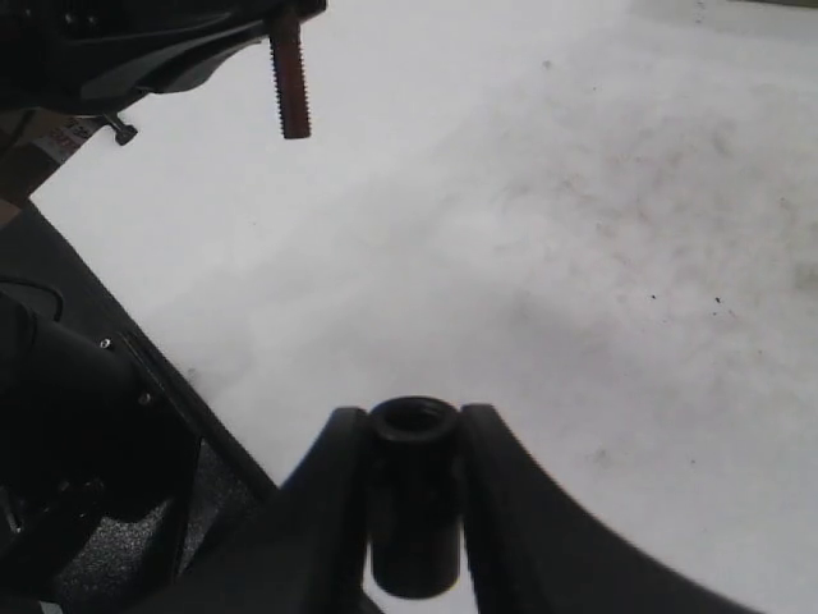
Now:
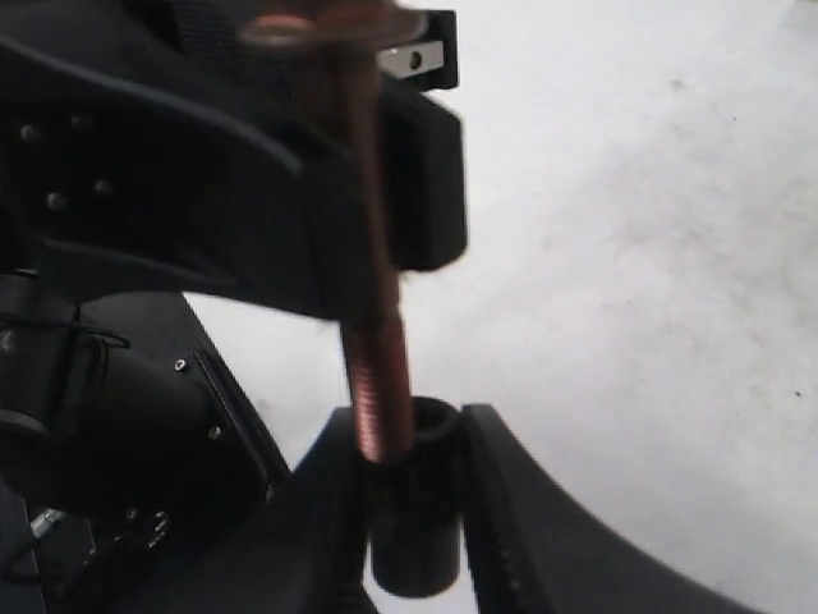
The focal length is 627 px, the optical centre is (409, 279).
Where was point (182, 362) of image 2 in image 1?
[107, 341]
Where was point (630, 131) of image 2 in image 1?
[511, 105]
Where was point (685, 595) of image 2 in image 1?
on the gripper
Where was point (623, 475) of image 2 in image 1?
[519, 380]
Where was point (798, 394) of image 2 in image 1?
[653, 297]
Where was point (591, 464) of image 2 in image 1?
[492, 376]
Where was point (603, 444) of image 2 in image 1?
[502, 358]
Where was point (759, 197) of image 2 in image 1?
[616, 148]
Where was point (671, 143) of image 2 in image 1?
[545, 112]
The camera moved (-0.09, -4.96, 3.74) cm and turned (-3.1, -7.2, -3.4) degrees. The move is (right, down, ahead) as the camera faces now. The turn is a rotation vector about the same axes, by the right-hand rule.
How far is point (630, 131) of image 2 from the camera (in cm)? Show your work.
Match in image 1: (511, 105)
Lens distortion: small
Without the rotation = (511, 105) rotated by (3.1, 7.2, 3.4) degrees = (608, 71)
Shift in y = 71 - 131 = -60 px
Pixels from centre = 71 - 279 = -208 px
Depth = (focal length · move down - pixels from centre · move ahead) / shift = (627 · (-4.96) - (-208) · 3.74) / (-60) = (-3109.92 - (-777.92)) / (-60) = -2332 / (-60) = 38.9 cm
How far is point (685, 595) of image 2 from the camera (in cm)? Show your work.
Match in image 1: it moves with the camera, so can't triangulate
Estimated depth ≈ 6.2 cm
